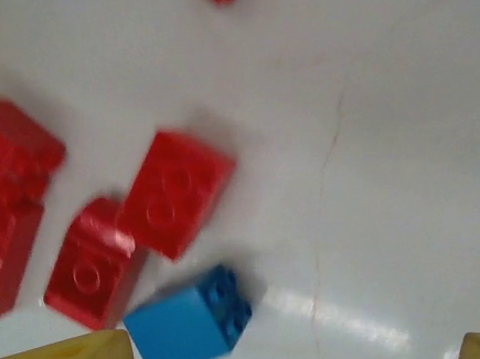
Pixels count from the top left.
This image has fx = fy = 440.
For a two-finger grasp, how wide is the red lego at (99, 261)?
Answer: 3.5 cm.
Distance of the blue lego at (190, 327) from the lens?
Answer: 17.6 cm.
